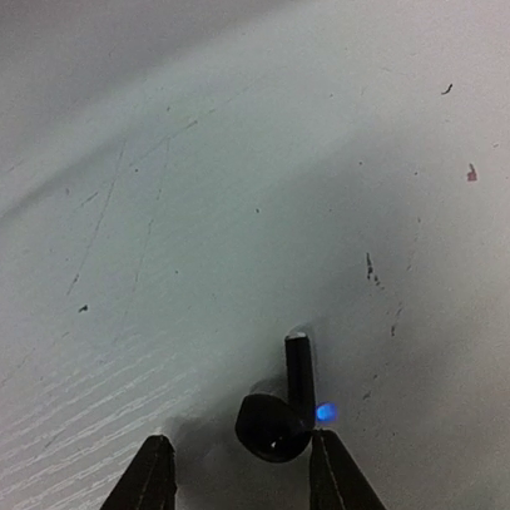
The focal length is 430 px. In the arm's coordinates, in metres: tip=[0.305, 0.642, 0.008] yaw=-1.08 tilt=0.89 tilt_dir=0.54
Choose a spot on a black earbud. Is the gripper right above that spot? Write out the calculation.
Black earbud: at (272, 426)
Going straight down, the gripper lands at: (243, 455)
Gap right in the picture ≈ 0.007 m
Gap up in the picture ≈ 0.007 m
Picture right, in the arm's axes = (cos(yaw), sin(yaw)) = (cos(-1.08), sin(-1.08)) = (0.471, -0.882)
Picture up, in the arm's axes = (-sin(yaw), cos(yaw)) = (0.882, 0.471)
Move = gap right · picture right + gap up · picture up = 0.007 · (0.471, -0.882) + 0.007 · (0.882, 0.471) = (0.009, -0.003) m
New position = tip + move = (0.305, 0.642) + (0.009, -0.003) = (0.314, 0.639) m
Distance to move = √(0.009² + (-0.003)²) = 0.009 m
Lined up (within 0.02 m)? 0.009 < 0.02, so yes
